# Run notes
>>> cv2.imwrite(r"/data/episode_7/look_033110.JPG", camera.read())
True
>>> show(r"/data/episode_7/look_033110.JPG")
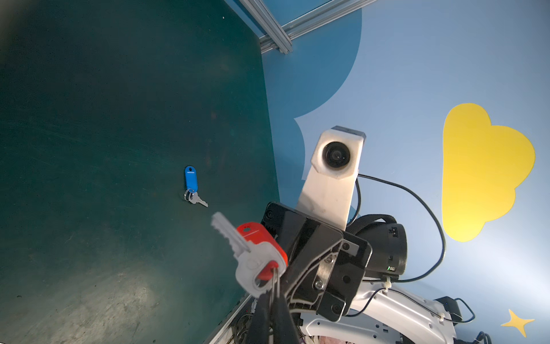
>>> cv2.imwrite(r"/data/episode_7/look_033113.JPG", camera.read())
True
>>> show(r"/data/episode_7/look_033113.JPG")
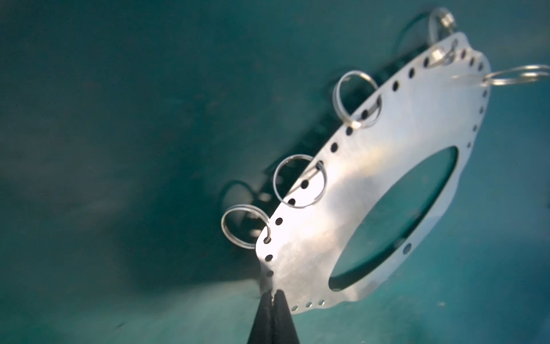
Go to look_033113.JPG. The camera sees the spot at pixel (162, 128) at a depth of 2.6 inches.
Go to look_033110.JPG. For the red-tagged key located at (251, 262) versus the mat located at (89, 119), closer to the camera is the red-tagged key.
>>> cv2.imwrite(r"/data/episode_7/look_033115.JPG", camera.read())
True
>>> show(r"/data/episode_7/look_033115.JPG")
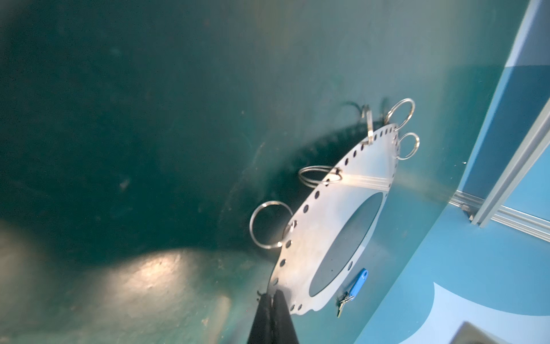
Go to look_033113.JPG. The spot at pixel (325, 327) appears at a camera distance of 5.7 inches.
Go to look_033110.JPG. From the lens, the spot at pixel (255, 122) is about 23.4 inches away.
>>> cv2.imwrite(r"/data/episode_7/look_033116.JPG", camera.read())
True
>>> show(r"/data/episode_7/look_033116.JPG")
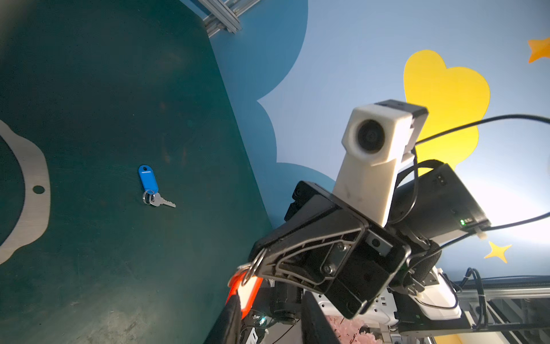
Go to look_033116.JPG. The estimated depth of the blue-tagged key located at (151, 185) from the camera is 12.6 inches.
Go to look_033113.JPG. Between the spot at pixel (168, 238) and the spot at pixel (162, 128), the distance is 1.6 inches.
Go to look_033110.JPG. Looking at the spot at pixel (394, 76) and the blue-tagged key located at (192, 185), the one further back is the spot at pixel (394, 76).
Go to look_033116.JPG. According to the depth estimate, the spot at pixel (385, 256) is 5.5 inches from the camera.
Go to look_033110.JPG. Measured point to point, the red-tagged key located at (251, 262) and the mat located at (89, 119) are 11.0 inches apart.
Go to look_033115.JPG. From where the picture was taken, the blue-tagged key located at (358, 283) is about 11.0 inches away.
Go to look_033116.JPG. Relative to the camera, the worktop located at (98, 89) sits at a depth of 11.2 inches.
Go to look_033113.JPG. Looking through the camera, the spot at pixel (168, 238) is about 3.2 inches away.
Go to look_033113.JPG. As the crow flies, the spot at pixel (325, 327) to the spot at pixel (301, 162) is 4.9 inches.
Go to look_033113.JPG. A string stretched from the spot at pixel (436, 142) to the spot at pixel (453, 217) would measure 3.0 inches.
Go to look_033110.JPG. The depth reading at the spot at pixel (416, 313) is 11.8 inches.
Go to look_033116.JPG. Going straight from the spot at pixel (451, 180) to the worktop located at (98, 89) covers 17.9 inches.
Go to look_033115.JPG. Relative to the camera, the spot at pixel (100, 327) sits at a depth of 2.9 inches.
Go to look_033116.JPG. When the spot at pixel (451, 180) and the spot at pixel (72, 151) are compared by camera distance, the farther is the spot at pixel (72, 151).
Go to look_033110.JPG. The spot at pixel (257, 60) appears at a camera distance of 24.7 inches.
